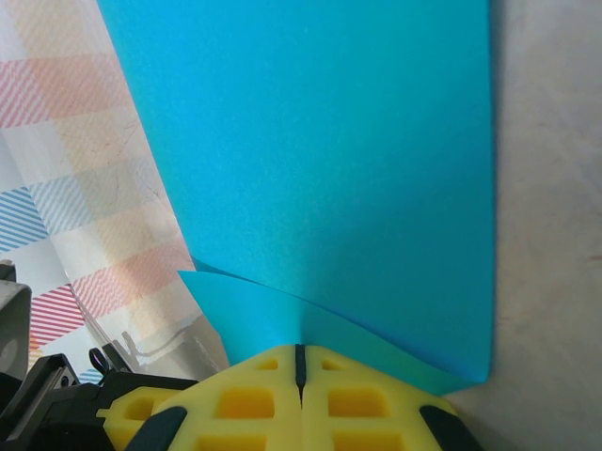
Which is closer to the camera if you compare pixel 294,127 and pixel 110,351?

Between pixel 110,351 and pixel 294,127, the nearer to the camera turns out to be pixel 294,127.

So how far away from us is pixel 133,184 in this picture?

Pixel 133,184 lies at roughly 15.1 centimetres from the camera.

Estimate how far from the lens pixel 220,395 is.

By my estimate, pixel 220,395 is 6.8 centimetres from the camera.

